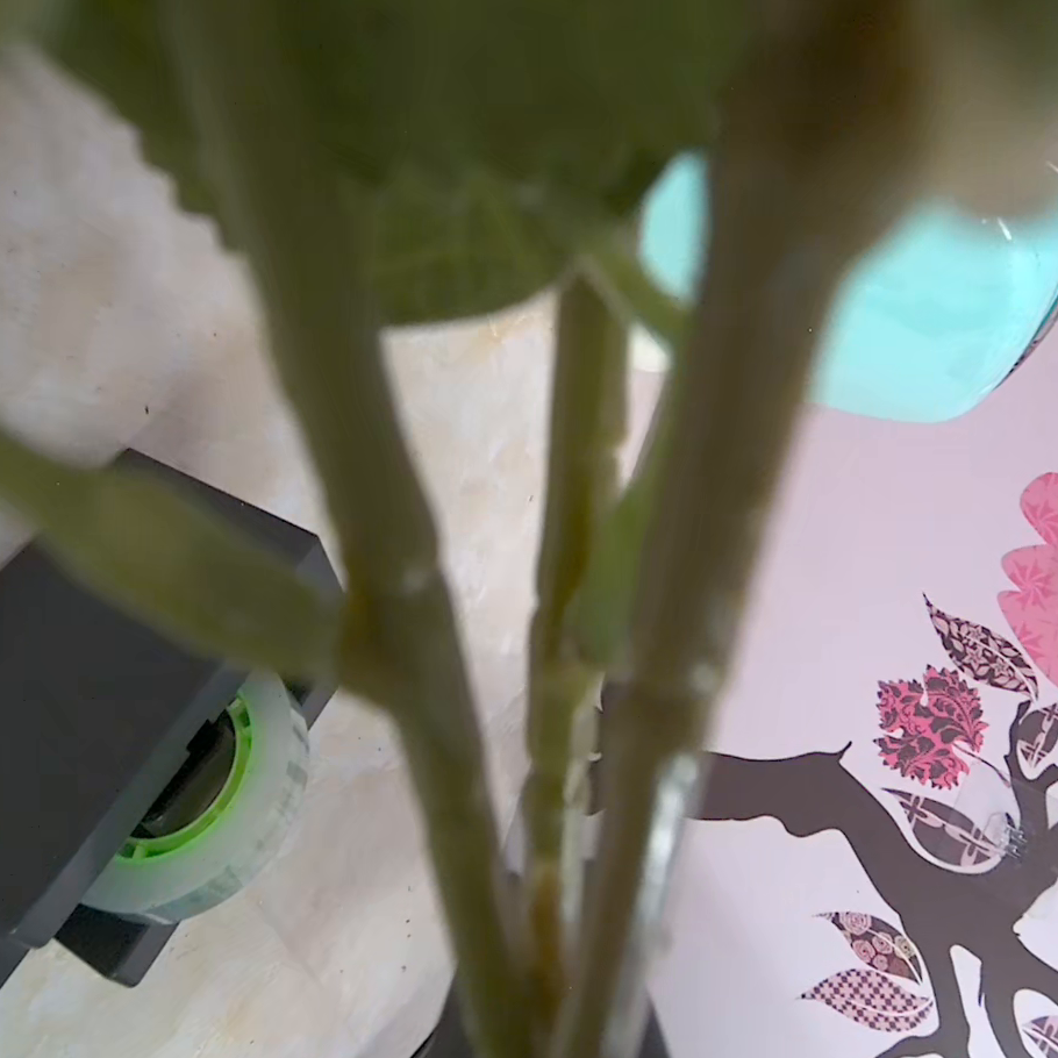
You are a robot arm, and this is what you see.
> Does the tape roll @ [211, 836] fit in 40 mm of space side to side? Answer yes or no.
Yes.
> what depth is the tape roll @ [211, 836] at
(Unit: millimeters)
142 mm.
